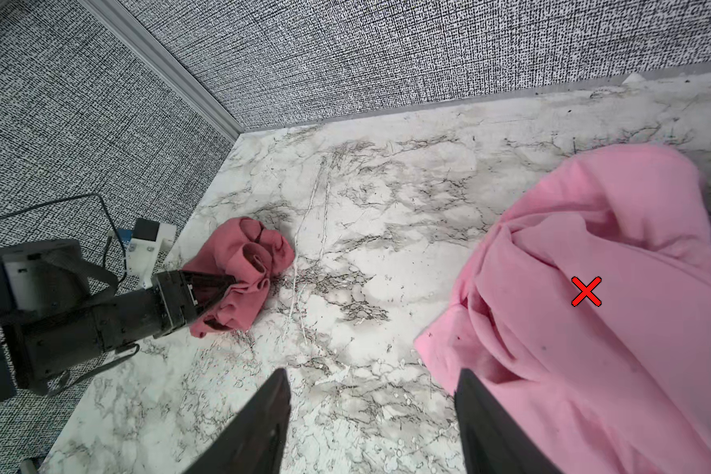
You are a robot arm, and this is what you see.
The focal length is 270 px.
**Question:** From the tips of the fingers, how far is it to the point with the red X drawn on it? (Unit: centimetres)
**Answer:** roughly 14.3 cm

